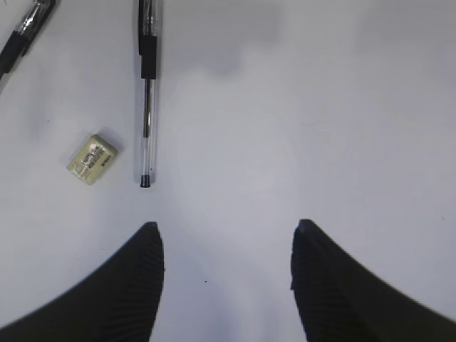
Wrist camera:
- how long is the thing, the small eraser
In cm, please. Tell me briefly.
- Around 3.4 centimetres long.
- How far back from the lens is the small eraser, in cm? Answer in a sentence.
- The camera is 26.0 centimetres from the small eraser.
